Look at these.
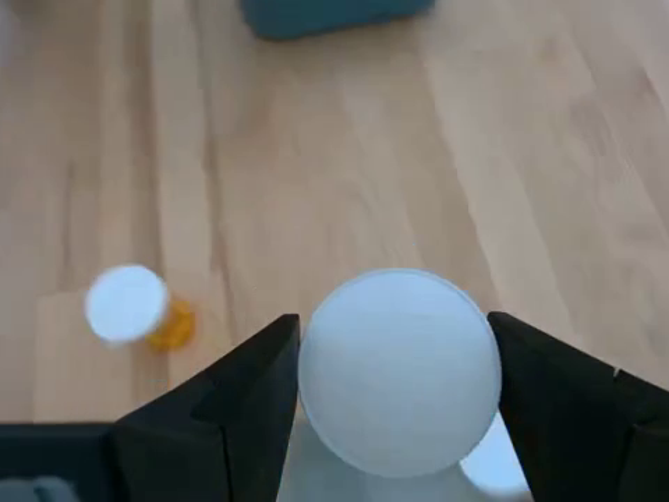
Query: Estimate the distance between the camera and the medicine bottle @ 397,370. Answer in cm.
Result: 9.6 centimetres from the camera.
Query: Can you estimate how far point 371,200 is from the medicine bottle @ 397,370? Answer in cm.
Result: Approximately 26.2 centimetres.
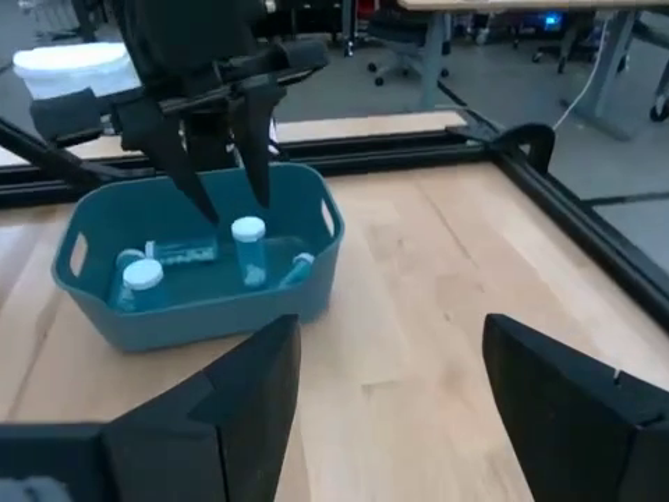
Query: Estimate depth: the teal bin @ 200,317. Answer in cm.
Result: 32.7 centimetres, roughly.
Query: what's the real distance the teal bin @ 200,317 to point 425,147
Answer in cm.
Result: 40.8 centimetres
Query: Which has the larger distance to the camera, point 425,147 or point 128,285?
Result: Point 425,147, by depth.
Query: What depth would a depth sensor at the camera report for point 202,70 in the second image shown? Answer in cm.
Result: 27.2 centimetres from the camera.
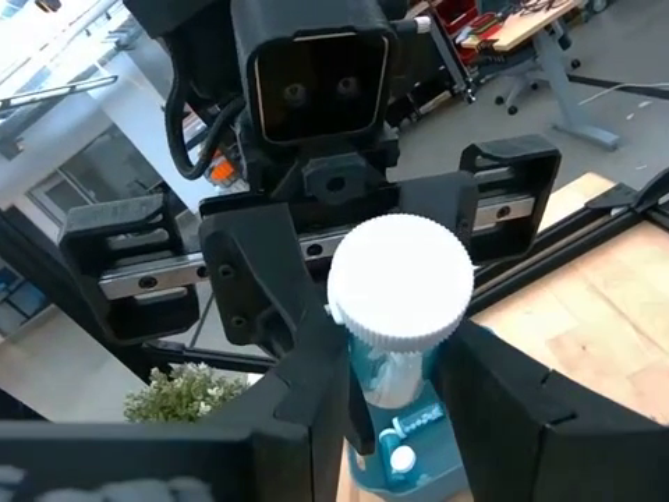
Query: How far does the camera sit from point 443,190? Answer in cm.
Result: 15.9 centimetres from the camera.
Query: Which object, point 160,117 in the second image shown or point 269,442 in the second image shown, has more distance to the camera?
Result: Point 160,117 in the second image shown is the more distant one.
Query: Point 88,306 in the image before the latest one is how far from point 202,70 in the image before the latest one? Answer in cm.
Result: The distance is about 17.3 centimetres.
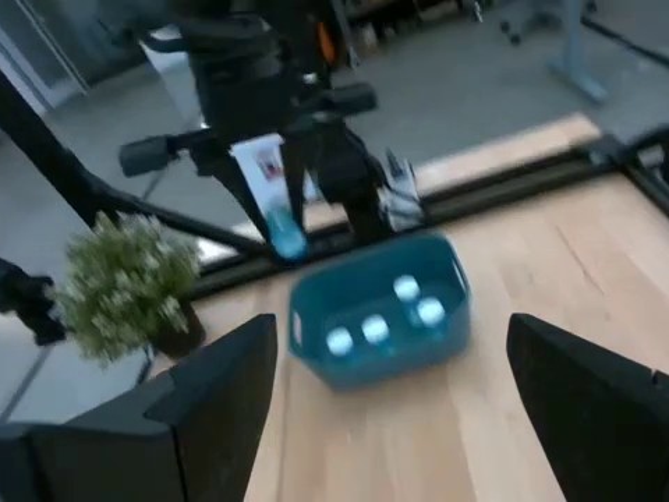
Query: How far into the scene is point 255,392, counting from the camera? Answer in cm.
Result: The camera is 8.9 centimetres from point 255,392.
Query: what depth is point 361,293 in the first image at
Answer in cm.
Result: About 10.1 centimetres.
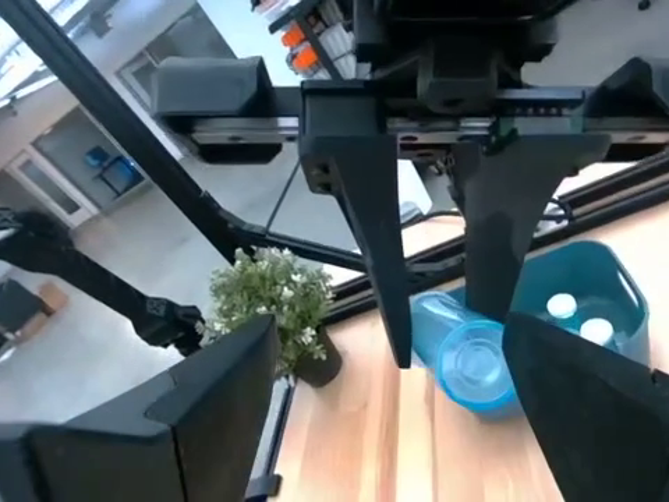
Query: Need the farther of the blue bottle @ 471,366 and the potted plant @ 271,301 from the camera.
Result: The potted plant is the farther one.
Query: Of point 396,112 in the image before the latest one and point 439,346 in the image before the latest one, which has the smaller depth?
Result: Going with point 439,346 in the image before the latest one.
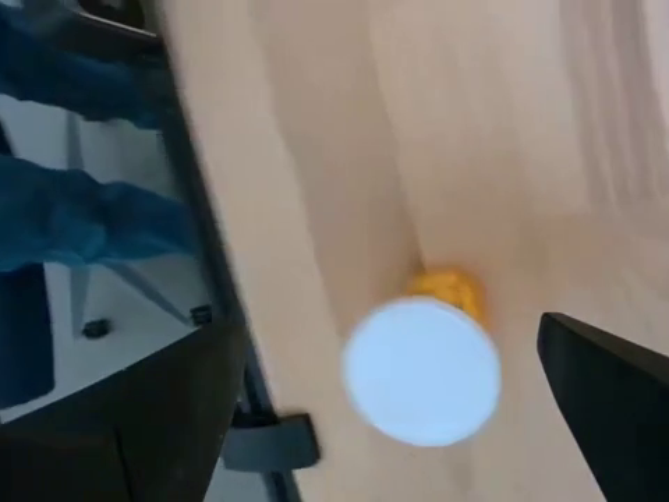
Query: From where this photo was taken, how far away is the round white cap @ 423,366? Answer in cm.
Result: It's roughly 13.2 centimetres from the lens.
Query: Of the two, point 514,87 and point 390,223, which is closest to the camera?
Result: That would be point 514,87.
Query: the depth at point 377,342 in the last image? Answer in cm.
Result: About 13.6 centimetres.
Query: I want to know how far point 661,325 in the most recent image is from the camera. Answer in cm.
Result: 16.5 centimetres.
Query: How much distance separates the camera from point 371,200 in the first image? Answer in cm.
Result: Maybe 34.9 centimetres.
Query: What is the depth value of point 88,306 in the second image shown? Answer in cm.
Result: Point 88,306 in the second image shown sits about 30.6 centimetres away.
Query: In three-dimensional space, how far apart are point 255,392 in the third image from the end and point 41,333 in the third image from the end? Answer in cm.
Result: Somewhere around 87.2 centimetres.
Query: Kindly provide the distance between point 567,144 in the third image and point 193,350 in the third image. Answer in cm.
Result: Somewhere around 254.4 centimetres.
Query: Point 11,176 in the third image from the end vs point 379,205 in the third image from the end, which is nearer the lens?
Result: Point 379,205 in the third image from the end, I think.
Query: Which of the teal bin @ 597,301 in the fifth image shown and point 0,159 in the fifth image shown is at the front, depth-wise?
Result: The teal bin @ 597,301 in the fifth image shown is closer to the camera.
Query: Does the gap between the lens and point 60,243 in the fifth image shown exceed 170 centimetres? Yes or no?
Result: no
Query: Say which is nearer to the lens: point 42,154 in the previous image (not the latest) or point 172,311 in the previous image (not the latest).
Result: Point 172,311 in the previous image (not the latest) is closer.
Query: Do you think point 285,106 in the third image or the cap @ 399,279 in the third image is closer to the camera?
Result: The cap @ 399,279 in the third image, by the look of it.
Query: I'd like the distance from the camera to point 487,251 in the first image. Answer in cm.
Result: About 33.1 centimetres.
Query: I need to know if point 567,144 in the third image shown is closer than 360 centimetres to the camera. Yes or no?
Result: yes
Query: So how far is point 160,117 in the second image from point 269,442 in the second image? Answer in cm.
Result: ~23.5 centimetres
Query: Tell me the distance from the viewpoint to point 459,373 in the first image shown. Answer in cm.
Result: The camera is 9.4 centimetres from point 459,373 in the first image shown.
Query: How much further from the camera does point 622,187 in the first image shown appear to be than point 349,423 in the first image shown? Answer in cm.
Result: Approximately 24.9 centimetres.
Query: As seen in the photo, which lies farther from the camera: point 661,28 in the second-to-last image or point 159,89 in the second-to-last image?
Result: Point 661,28 in the second-to-last image sits farther back.
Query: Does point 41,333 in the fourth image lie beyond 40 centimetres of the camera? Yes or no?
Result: yes
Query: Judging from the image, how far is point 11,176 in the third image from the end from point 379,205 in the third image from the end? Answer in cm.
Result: Straight line: 468.9 centimetres.
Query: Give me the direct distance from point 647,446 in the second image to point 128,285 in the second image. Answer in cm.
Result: 32.5 centimetres or so.
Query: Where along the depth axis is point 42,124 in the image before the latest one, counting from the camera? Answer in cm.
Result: Somewhere near 464.9 centimetres.
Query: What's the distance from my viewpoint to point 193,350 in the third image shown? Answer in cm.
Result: It's roughly 67.2 centimetres from the lens.
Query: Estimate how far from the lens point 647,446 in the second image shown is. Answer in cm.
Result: 5.4 centimetres from the camera.
